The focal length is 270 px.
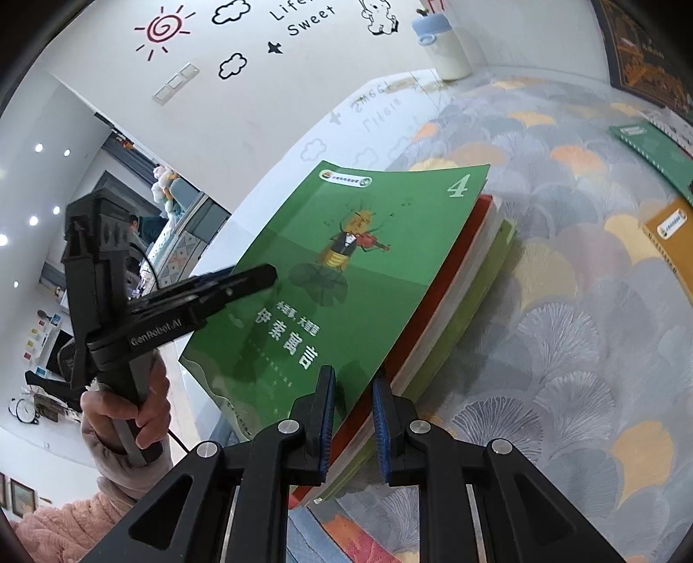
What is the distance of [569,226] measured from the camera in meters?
0.133

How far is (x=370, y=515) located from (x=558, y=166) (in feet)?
0.984

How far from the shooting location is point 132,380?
136mm

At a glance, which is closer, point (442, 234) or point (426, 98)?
point (442, 234)

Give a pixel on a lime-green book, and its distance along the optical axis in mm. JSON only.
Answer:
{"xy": [462, 309], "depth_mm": 141}

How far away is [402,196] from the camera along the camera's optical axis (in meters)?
0.168

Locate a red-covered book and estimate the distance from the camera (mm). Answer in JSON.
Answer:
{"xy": [450, 269], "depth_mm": 133}

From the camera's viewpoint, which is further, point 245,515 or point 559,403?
point 559,403

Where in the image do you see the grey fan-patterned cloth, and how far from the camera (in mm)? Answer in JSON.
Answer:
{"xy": [571, 346], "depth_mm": 110}

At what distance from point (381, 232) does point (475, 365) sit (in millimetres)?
99

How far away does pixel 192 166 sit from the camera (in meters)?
1.050

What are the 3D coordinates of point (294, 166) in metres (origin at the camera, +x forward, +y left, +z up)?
(0.438, 0.102, 0.262)

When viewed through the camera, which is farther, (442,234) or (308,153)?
(308,153)

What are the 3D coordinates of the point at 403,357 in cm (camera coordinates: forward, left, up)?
(12.9, -2.7, -2.5)

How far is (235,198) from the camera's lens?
128.6 centimetres

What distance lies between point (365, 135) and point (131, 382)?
1.387ft

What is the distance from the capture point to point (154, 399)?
15.3 cm

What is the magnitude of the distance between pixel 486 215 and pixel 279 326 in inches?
5.90

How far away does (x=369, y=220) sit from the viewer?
17.4 centimetres

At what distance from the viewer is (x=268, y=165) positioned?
126.5 cm
